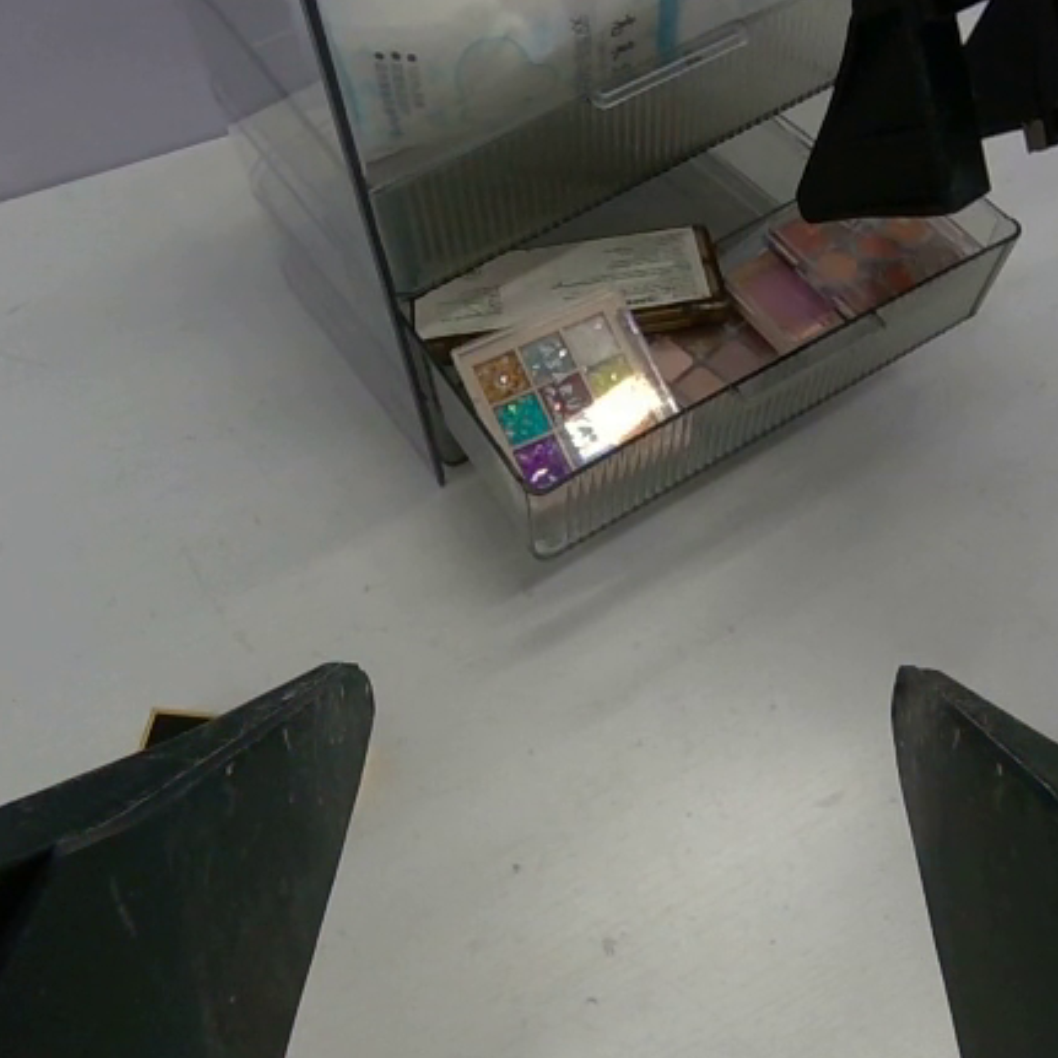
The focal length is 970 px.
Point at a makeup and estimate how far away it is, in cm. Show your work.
Position in the image: (563, 386)
Edge pixels: (487, 427), (644, 346)
Apparent size = sqrt((644 - 487)^2 + (427 - 346)^2) = 177 px
Actual size ≈ 6.9 cm
Distance from the camera = focal length * actual size / apparent size = 970 * 6.9 / 177 = 37.8 cm
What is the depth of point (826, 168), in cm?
32.8
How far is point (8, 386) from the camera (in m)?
0.460
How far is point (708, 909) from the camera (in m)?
0.358
